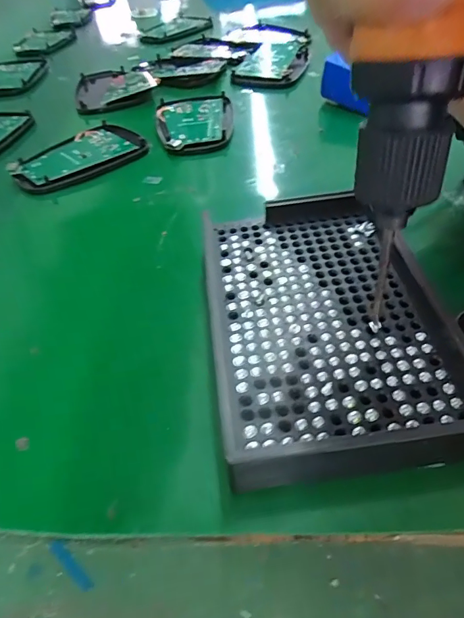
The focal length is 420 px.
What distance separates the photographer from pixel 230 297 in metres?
0.190

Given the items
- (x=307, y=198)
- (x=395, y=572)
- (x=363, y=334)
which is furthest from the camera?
(x=307, y=198)

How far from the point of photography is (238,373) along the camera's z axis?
0.162 metres

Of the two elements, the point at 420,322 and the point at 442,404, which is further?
the point at 420,322

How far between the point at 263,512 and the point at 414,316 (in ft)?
0.318

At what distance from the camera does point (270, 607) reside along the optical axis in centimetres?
12.2

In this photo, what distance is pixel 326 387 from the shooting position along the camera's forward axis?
155mm

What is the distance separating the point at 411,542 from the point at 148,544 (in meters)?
0.082

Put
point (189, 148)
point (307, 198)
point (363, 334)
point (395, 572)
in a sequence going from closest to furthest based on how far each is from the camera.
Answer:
point (395, 572) < point (363, 334) < point (307, 198) < point (189, 148)

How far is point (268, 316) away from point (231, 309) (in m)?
0.017

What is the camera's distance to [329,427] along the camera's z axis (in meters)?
0.144

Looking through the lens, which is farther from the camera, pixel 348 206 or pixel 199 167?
pixel 199 167

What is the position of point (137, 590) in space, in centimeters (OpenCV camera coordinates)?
(-2.8, 8.5, 12.8)

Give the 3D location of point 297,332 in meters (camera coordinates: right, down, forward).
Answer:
(0.027, 0.009, 0.173)

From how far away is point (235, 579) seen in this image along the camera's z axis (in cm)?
12.8

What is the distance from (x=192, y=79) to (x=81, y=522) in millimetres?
391

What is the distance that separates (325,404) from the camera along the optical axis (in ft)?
0.493

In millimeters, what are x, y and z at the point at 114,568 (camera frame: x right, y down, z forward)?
(-36, 81, 133)

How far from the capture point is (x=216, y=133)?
1.059 ft

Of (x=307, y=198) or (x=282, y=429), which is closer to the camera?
(x=282, y=429)

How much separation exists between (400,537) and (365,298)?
0.090 meters

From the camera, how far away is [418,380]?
0.153m
